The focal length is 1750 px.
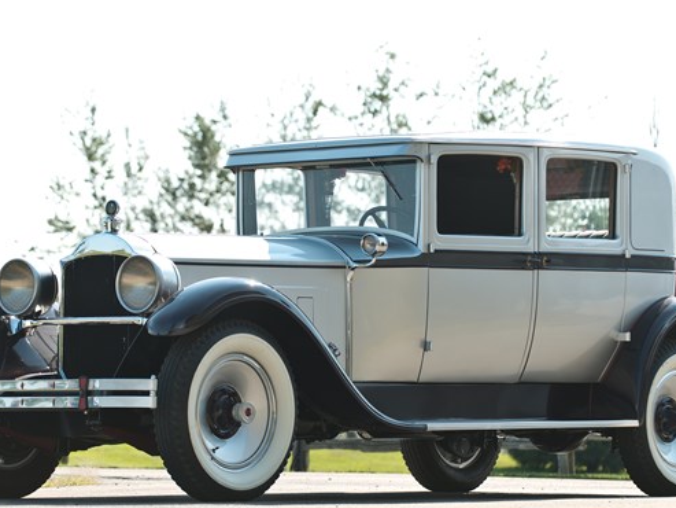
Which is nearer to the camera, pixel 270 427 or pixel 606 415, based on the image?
pixel 270 427

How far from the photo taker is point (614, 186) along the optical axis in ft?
38.3

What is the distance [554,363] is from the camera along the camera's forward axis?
1123 centimetres

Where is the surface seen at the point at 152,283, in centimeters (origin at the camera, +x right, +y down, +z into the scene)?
(-100, 16, 943)

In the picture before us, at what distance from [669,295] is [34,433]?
14.5 feet

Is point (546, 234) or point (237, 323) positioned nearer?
point (237, 323)

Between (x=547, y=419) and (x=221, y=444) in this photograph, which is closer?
(x=221, y=444)

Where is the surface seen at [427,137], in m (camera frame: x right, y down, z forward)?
(0.55, -0.71, 10.72)

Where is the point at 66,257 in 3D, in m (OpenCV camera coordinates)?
(-1.56, 0.02, 10.03)

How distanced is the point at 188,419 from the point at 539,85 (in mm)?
25960

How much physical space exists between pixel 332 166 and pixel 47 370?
2.33m

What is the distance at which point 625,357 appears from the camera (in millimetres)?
11392

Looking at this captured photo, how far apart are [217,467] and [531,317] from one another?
2.73 meters

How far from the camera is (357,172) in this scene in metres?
11.1

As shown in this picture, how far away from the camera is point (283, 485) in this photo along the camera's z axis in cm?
1354

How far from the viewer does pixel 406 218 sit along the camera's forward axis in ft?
35.1

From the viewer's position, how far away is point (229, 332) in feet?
30.2

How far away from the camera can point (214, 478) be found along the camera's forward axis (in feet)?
29.8

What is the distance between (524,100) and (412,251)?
23.8m

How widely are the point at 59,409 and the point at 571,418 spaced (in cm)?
353

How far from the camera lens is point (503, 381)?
11.0 meters
